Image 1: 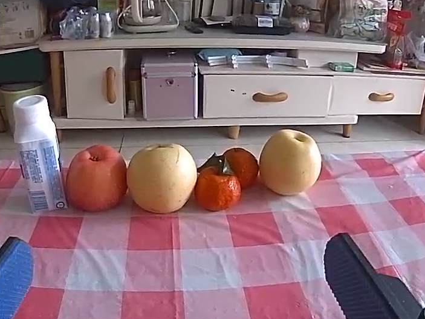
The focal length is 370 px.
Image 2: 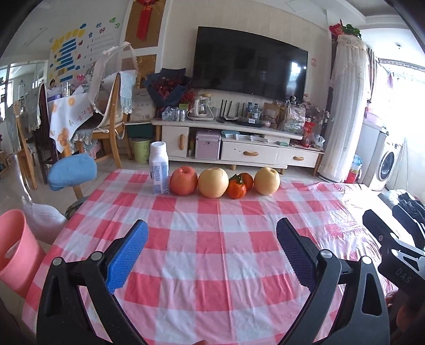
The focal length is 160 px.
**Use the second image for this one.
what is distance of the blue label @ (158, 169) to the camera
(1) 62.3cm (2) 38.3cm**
2

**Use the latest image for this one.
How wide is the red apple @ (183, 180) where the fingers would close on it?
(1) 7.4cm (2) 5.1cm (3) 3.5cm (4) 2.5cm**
1

